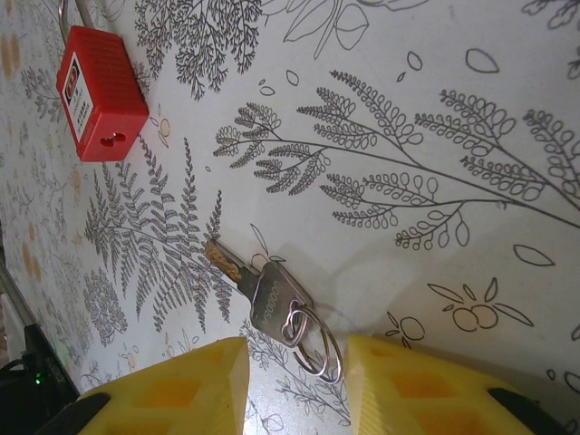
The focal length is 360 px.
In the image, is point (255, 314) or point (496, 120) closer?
point (496, 120)

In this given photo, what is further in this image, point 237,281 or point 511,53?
point 237,281

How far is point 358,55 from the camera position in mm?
82

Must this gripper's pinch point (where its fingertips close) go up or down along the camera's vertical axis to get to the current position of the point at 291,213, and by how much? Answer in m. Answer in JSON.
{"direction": "up", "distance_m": 0.037}

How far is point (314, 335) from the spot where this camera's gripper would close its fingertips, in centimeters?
1.1

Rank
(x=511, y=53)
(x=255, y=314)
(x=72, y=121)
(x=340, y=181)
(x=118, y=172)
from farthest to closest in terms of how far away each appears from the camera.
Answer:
1. (x=118, y=172)
2. (x=72, y=121)
3. (x=255, y=314)
4. (x=340, y=181)
5. (x=511, y=53)

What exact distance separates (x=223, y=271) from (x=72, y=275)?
0.204 metres

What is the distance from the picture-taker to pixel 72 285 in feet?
0.892

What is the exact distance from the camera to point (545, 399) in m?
0.065

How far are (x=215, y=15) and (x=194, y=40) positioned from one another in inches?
0.54

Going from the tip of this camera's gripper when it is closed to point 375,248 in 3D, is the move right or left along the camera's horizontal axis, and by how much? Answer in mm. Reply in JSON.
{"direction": "right", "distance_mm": 19}

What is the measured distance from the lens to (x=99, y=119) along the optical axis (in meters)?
0.142

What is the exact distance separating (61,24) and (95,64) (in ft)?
0.308

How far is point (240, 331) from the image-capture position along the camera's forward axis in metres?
0.129

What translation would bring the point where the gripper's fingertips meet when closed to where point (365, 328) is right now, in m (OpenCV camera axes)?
(0.018, -0.007, -0.002)

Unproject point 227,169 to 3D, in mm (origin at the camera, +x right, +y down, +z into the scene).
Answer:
(-22, -16, 121)

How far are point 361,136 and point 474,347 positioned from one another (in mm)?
52

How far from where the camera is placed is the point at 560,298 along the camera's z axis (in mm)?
62

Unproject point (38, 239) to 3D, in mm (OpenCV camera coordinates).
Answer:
(-242, 21, 334)

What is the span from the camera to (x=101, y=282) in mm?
226

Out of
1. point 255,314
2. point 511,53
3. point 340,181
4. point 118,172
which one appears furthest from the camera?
point 118,172

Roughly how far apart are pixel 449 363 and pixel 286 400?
63mm

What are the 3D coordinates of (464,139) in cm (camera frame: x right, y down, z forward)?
(3.4, -1.5, 6.9)

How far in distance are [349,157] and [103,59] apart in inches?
4.92

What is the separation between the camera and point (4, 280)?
0.523 m

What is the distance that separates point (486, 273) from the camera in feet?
0.228

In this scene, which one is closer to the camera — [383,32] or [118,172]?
[383,32]
